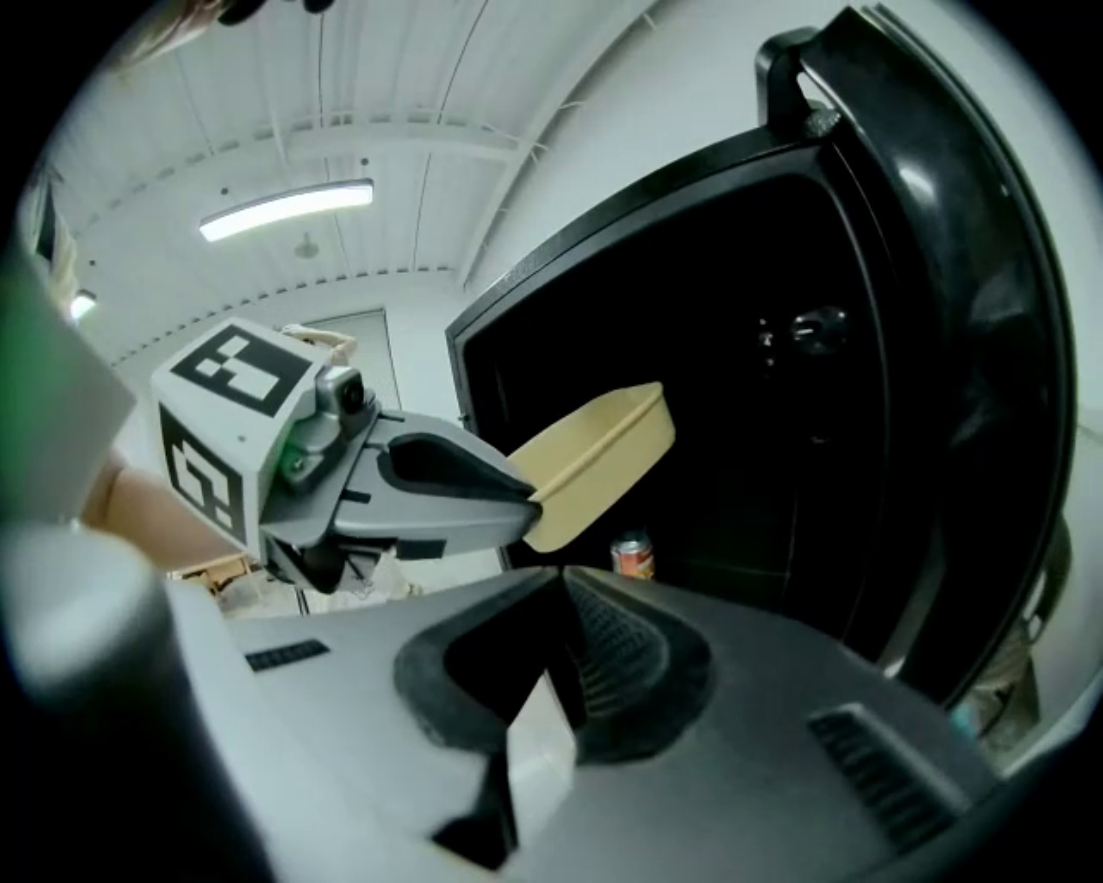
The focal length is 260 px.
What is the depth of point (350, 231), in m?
1.549
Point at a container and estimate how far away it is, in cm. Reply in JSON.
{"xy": [602, 450], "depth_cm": 16.0}
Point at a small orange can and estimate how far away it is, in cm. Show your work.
Pixel: (633, 557)
Endpoints: (610, 554), (654, 554)
Span in pixels = 654 - 610 = 44 px
Actual span ≈ 6.2 cm
Depth = focal length × actual span / span in pixels = 260 × 6.2 / 44 = 36.6 cm
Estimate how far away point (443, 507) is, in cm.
11.9
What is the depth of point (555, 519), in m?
0.156
